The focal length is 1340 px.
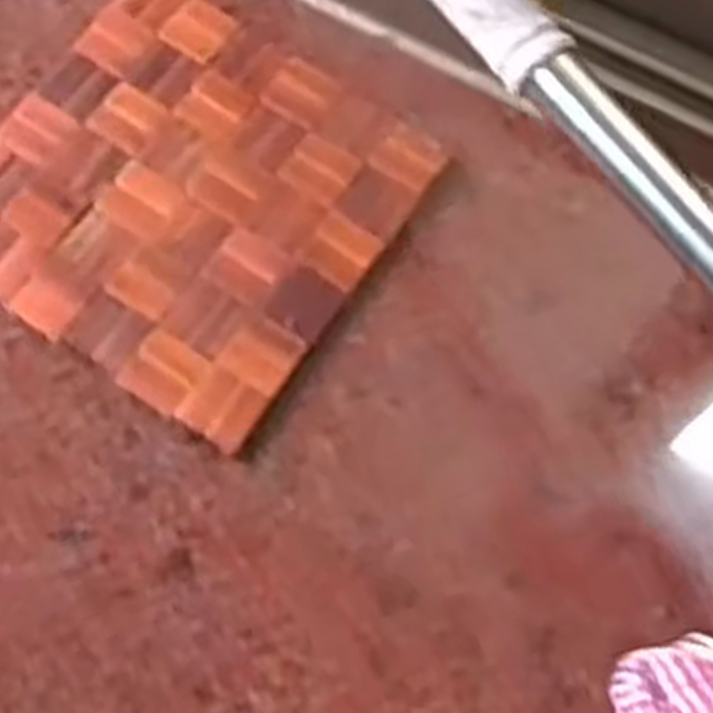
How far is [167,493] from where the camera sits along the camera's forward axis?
533 mm

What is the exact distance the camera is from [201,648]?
0.515 meters

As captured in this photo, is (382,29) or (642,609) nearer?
(642,609)

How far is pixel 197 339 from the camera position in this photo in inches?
21.68

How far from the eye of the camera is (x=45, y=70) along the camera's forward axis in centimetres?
59.4

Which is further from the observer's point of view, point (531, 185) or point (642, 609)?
point (531, 185)

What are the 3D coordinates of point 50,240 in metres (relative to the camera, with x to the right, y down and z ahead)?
(-0.130, -0.049, 0.558)

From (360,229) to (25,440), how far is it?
16.7cm

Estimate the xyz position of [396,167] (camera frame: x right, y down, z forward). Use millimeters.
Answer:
(17, -83, 589)

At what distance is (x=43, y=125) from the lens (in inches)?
22.76

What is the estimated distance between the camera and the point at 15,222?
56.1cm

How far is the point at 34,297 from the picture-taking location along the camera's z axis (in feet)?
1.803

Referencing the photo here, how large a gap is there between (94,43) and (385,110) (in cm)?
13.6

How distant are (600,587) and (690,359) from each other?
0.339ft

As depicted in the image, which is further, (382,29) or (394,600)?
(382,29)

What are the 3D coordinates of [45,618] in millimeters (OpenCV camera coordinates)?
(-119, 100, 512)

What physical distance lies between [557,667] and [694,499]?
0.294 feet

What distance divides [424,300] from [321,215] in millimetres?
57

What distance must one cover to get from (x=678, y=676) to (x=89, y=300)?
0.279 m

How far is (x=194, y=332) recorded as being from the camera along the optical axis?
1.807 ft

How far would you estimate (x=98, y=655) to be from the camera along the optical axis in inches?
20.08
